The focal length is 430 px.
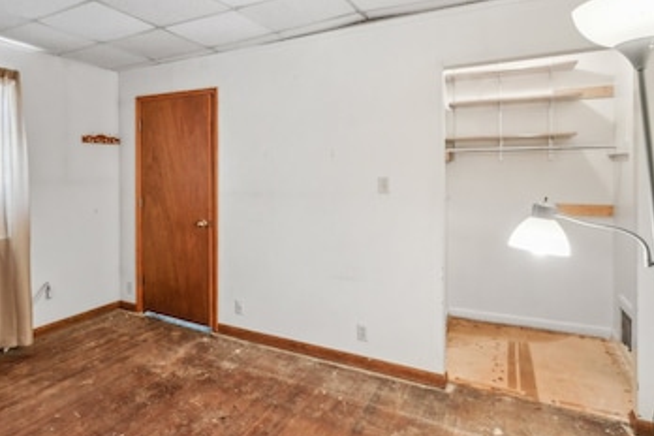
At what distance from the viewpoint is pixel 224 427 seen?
8.32 ft

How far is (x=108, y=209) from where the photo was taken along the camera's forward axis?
4.20 metres

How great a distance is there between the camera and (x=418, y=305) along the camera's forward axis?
11.1 feet

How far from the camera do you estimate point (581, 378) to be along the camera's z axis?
146 inches

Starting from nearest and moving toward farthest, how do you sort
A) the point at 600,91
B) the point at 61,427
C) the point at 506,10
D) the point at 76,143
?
the point at 61,427, the point at 506,10, the point at 76,143, the point at 600,91

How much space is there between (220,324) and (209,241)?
78 cm

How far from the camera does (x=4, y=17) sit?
254 centimetres

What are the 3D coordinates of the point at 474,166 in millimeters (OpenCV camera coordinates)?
(1363, -538, 4876)

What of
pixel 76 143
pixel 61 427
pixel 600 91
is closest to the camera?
pixel 61 427

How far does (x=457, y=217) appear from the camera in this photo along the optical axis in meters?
4.98

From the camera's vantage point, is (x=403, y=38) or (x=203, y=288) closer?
(x=403, y=38)

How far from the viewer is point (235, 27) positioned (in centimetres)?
319

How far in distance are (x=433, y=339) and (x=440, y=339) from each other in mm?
49

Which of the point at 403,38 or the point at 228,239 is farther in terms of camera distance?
the point at 228,239

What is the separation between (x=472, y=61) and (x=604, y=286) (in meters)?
2.67

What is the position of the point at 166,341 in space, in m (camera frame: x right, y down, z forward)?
(-1.47, 1.10, 3.69)

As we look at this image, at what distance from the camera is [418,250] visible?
3.37 metres

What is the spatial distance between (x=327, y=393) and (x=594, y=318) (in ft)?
9.33

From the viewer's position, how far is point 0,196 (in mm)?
2982

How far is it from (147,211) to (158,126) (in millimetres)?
890

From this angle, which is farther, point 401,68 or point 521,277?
point 521,277

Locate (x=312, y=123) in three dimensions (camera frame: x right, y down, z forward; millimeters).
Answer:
(-168, -779, 3578)

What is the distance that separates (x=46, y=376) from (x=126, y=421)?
929mm
